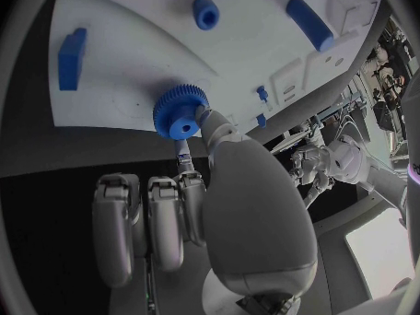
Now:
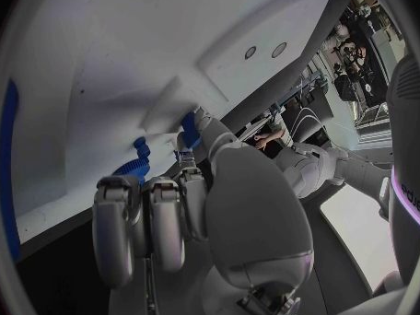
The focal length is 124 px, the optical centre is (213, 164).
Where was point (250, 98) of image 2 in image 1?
[309, 95]
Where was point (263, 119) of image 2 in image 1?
[302, 132]
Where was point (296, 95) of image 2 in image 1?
[335, 113]
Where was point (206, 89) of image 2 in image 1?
[301, 73]
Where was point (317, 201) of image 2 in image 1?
[343, 229]
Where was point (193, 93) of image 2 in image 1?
[299, 71]
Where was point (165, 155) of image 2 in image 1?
[251, 117]
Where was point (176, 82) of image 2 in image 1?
[298, 60]
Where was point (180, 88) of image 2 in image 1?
[299, 64]
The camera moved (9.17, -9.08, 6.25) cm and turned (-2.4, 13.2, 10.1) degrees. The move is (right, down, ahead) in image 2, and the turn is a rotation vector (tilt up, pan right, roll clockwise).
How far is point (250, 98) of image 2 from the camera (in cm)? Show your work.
Match in image 1: (309, 95)
Lens distortion: too large to triangulate
Estimated depth ~ 25.4 cm
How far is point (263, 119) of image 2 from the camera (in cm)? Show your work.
Match in image 1: (302, 132)
Lens distortion: too large to triangulate
Estimated depth ~ 147.5 cm
